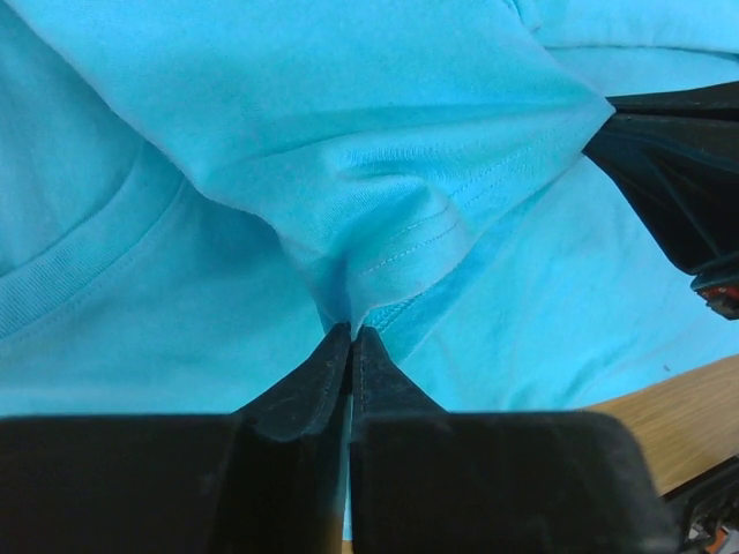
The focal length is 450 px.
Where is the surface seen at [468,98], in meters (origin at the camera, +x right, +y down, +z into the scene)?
(0.034, -0.067, 0.162)

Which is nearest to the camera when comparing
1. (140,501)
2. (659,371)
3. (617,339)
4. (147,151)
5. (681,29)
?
(140,501)

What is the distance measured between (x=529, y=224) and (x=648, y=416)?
25.4 centimetres

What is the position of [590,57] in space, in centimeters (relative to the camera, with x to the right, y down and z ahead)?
(11.1, -11.6, 22.9)

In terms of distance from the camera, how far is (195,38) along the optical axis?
13.8 centimetres

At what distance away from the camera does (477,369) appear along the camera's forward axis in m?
0.259

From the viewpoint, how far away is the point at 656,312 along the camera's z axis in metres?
0.336

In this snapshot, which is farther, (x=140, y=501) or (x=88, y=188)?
(x=88, y=188)

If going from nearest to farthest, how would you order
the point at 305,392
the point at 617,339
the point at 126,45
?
the point at 305,392
the point at 126,45
the point at 617,339

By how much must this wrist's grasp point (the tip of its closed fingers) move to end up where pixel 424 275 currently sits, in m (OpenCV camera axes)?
(0.023, -0.019, 0.004)

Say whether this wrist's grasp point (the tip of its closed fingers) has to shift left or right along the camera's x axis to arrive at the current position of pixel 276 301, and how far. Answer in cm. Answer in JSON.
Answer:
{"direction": "left", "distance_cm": 3.5}

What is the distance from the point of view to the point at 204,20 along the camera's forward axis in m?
0.139

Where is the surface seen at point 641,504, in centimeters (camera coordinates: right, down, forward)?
(1.8, 1.5, 3.0)

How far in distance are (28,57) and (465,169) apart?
14.1cm

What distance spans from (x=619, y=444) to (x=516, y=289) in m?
0.233

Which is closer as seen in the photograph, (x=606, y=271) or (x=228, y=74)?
(x=228, y=74)

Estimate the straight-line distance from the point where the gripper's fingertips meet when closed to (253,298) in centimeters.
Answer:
5.9

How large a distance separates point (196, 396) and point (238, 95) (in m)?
0.120

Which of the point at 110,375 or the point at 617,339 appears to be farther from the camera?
the point at 617,339

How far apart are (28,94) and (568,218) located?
0.251m

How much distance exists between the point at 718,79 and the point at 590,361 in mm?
198

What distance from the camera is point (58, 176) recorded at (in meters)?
0.145

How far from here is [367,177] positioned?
149mm

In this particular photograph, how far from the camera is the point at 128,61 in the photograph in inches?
5.27

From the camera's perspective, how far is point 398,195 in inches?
5.92

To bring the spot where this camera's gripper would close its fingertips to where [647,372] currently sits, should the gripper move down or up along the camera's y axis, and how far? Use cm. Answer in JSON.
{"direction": "down", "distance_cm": 5.5}

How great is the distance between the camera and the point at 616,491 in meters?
0.031
